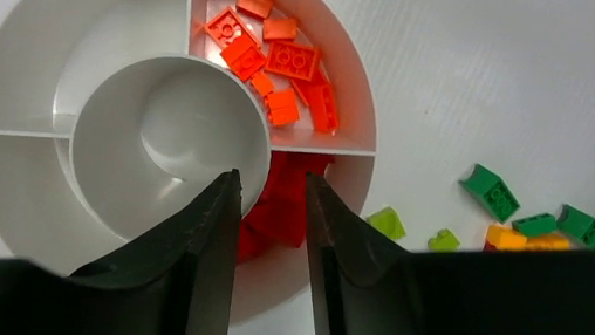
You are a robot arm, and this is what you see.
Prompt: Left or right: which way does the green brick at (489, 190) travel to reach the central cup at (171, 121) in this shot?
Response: left

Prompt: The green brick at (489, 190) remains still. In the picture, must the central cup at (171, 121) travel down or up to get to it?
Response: down

